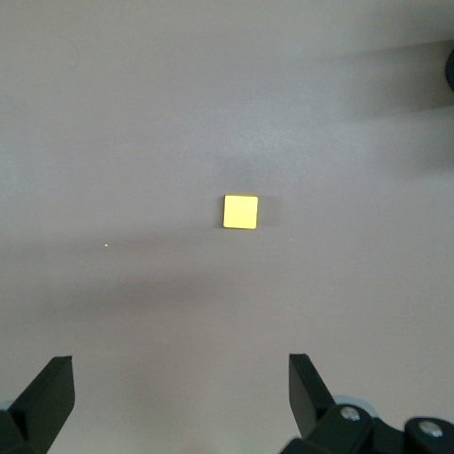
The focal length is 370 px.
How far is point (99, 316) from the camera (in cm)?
64.6
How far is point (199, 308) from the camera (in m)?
0.635
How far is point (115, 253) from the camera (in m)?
0.629
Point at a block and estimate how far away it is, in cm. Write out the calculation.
Pixel: (242, 211)
Edge pixels: (223, 211), (257, 212)
Size in the image = √((257 - 223)² + (212 - 211)²) = 34 px
Physical size ≈ 5.2 cm
Depth = focal length · physical size / size in the image = 370 · 5.2 / 34 = 56.6 cm
